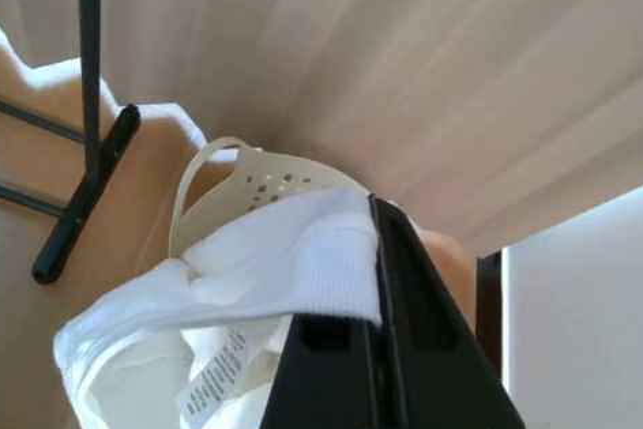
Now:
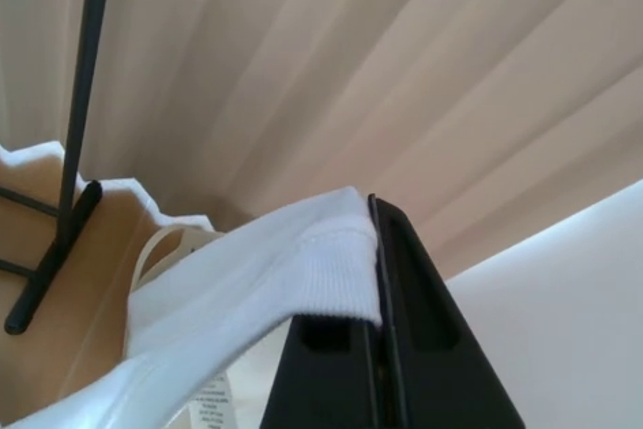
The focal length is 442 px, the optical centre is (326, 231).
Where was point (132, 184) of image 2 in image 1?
[174, 110]
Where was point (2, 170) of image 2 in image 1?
[25, 91]
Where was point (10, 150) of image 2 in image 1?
[33, 68]
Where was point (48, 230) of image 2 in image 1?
[79, 162]
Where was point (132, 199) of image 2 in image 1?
[175, 127]
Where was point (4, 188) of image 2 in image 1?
[27, 112]
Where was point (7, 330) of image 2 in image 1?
[36, 278]
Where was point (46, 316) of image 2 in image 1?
[81, 263]
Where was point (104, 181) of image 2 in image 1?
[141, 106]
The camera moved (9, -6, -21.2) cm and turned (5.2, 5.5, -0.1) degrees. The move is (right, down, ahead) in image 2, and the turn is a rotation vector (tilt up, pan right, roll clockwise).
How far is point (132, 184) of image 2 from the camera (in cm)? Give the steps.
Match in image 1: (174, 110)
Lens distortion: small
Without the rotation = (174, 110) rotated by (-5.2, -5.5, 0.1) degrees = (129, 148)
Disparity in y = 148 - 184 = -36 px
Pixels from centre = 148 - 231 = -83 px
Depth = (focal length * move down - pixels from centre * move ahead) / disparity = (442 * (-6) - (-83) * (-21.2)) / (-36) = (-2652 - 1759.6) / (-36) = -4411.6 / (-36) = 122.5 cm
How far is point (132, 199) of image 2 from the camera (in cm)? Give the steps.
Match in image 1: (175, 127)
Lens distortion: small
Without the rotation = (175, 127) rotated by (-5.2, -5.5, 0.1) degrees = (129, 165)
Disparity in y = 165 - 199 = -34 px
Pixels from centre = 165 - 231 = -66 px
Depth = (focal length * move down - pixels from centre * move ahead) / disparity = (442 * (-6) - (-66) * (-21.2)) / (-34) = (-2652 - 1399.2) / (-34) = -4051.2 / (-34) = 119.2 cm
